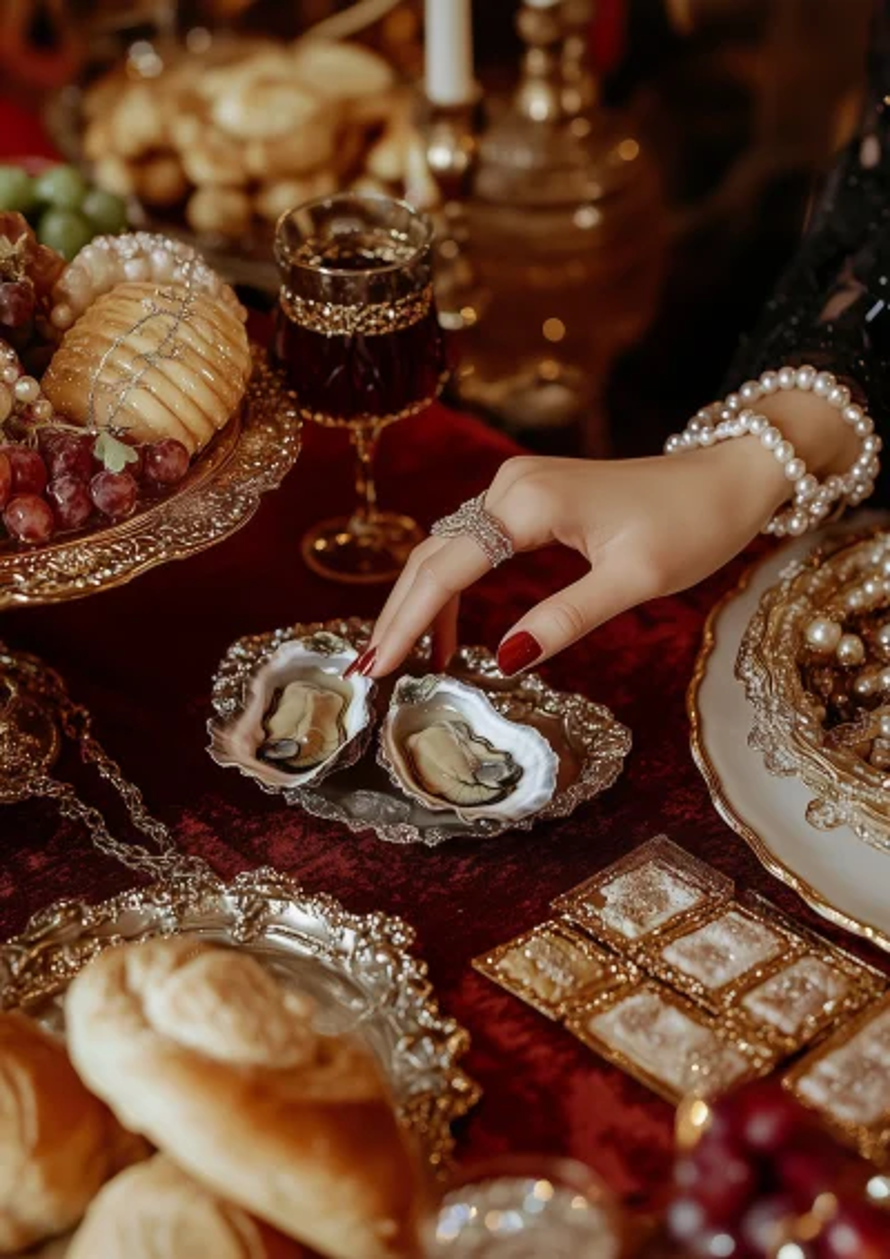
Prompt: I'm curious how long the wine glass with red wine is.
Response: 0.18 m

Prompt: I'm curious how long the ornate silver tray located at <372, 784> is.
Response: 0.17 m

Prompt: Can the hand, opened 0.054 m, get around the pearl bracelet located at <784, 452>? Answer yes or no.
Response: No

